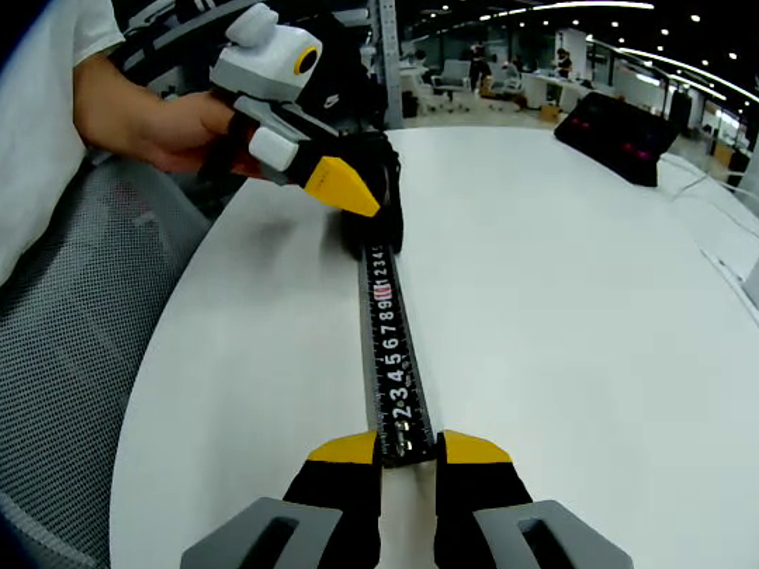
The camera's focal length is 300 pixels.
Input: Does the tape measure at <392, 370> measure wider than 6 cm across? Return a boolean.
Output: false
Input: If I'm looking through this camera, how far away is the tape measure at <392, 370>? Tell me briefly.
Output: Around 14.4 cm.
